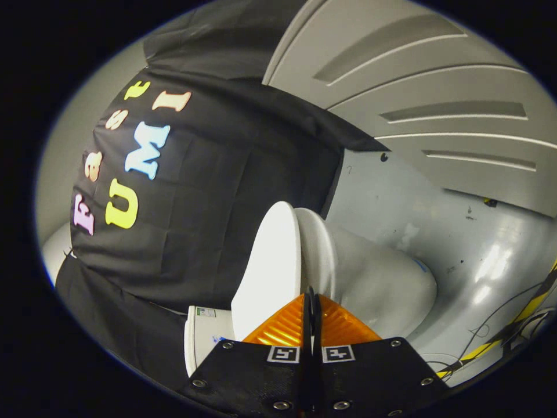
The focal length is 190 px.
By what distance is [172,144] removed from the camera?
37.87 inches

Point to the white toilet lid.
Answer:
(270, 267)

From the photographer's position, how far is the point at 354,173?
0.98 m

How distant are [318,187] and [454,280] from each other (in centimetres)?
96.0

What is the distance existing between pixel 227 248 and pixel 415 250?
96.7 cm

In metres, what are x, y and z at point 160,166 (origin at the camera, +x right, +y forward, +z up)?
(-0.727, 0.964, 0.293)

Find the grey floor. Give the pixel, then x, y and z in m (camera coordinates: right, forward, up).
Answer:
(460, 243), at (0.521, 0.355, -0.113)

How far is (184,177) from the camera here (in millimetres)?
1002

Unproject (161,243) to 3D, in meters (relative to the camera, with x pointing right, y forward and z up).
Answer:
(-0.734, 0.998, -0.225)

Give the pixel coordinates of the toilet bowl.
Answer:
(379,284)

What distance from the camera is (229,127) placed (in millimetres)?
1020

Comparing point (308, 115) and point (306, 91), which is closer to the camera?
point (306, 91)

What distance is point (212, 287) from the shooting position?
1078 mm

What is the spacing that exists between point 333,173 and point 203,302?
1312 mm

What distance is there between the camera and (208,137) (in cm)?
100.1

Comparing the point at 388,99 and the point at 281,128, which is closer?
the point at 388,99

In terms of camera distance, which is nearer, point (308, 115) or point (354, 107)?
point (354, 107)

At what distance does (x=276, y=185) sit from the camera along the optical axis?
1.11 metres

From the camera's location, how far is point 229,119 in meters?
1.01

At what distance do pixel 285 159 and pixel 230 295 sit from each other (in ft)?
3.42

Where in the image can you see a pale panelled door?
[431, 104]
